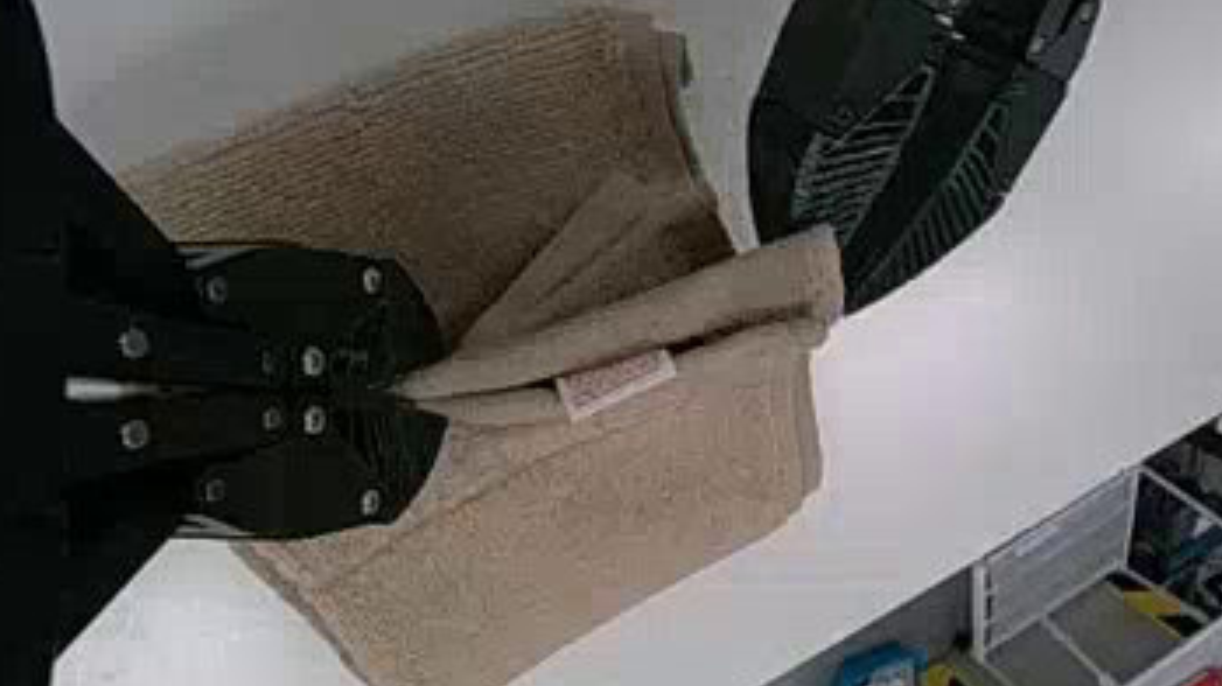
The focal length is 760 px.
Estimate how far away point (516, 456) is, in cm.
23.8
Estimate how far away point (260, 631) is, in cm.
27.0
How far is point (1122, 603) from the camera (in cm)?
211.3
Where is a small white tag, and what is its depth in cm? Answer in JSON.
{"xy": [593, 390], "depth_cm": 17.7}
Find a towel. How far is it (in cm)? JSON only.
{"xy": [579, 267], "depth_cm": 21.1}
